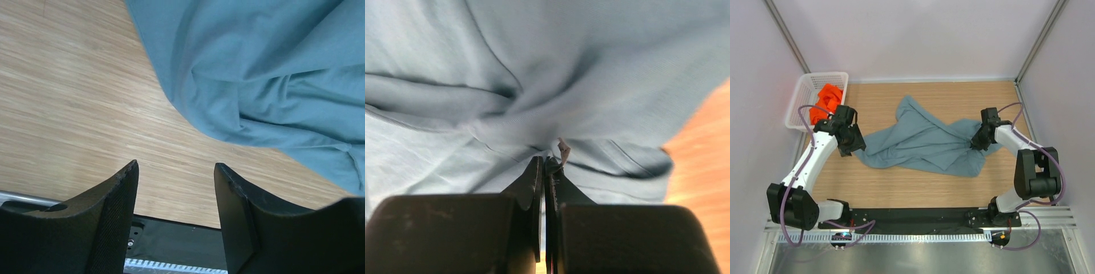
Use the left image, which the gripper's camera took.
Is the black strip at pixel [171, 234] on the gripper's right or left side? I'm going with left.
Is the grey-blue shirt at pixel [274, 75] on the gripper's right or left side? I'm going with right.
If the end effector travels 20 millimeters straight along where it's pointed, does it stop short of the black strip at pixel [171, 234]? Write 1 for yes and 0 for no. 1
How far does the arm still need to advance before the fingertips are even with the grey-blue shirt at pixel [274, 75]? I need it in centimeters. About 11.3 centimeters along the axis.
